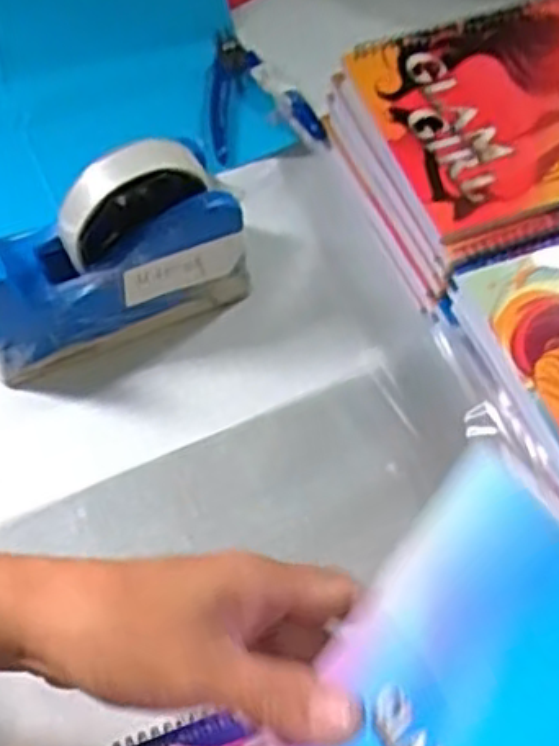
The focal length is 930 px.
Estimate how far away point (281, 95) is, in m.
0.61
